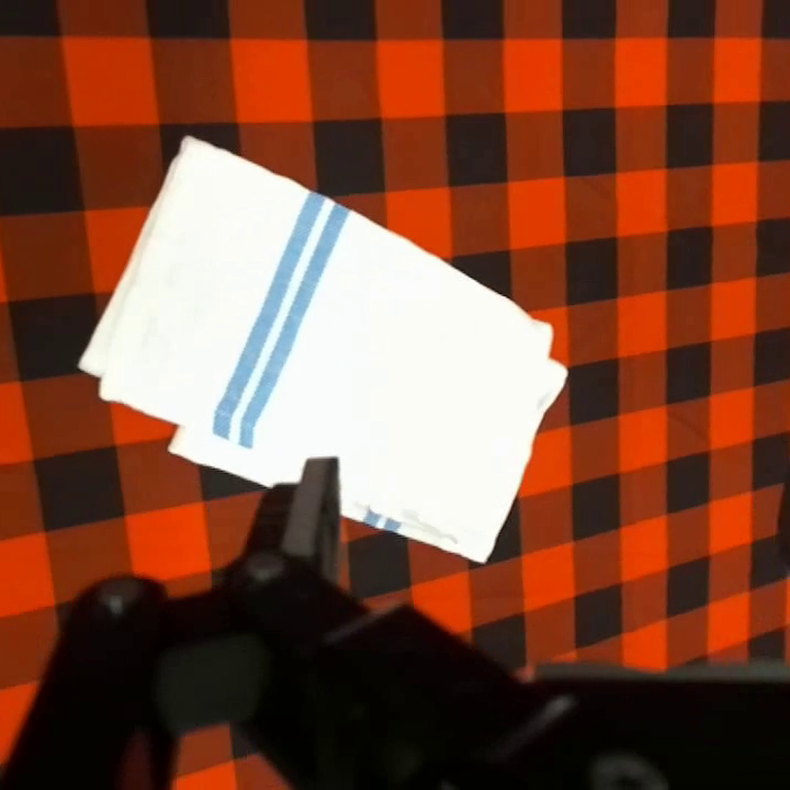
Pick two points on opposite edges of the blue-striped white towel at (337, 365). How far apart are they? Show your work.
Real size ≈ 26.4 cm
Opposite edges: (125, 267), (530, 455)
Apparent size = √((530 - 125)² + (455 - 267)²) = 447 px
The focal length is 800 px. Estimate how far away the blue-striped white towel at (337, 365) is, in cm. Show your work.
Depth = focal length × real size / apparent size = 800 × 26.4 / 447 = 47.2 cm
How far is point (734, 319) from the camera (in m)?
0.57
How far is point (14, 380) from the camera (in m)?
0.39
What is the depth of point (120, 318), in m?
0.41
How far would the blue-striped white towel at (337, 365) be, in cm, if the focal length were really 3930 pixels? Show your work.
Depth = focal length × real size / apparent size = 3930 × 26.4 / 447 = 232.1 cm
